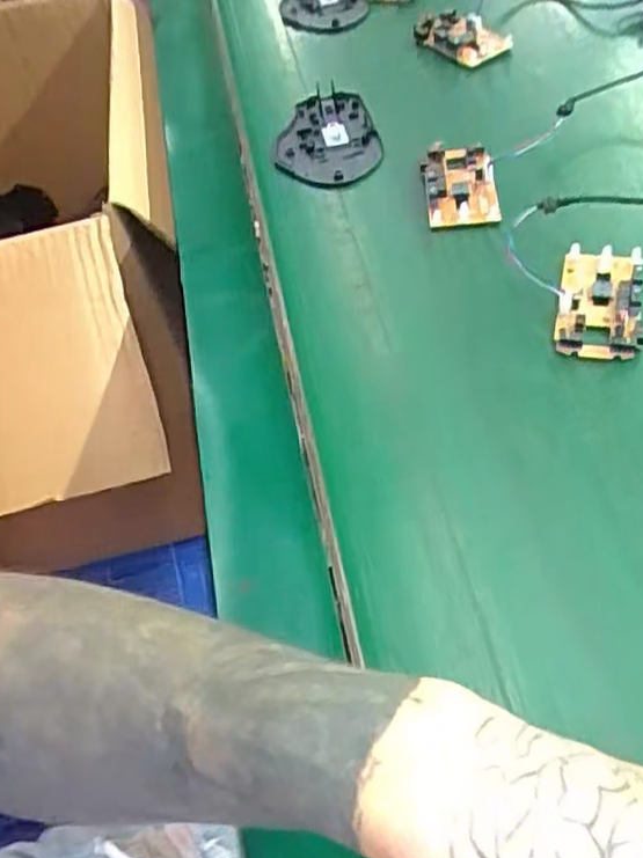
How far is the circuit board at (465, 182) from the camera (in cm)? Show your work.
Endpoints: (438, 144), (438, 230)
Real size ≈ 5.5 cm
Size in pixels = 230 − 144 = 86 px
Focal length ≈ 790 px
Depth = focal length × real size ÷ size in pixels = 790 × 5.5 ÷ 86 = 50.5 cm
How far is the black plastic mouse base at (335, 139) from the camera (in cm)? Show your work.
Endpoints: (274, 145), (383, 145)
Real size ≈ 7.7 cm
Size in pixels = 383 − 274 = 109 px
Depth = focal length × real size ÷ size in pixels = 790 × 7.7 ÷ 109 = 55.8 cm
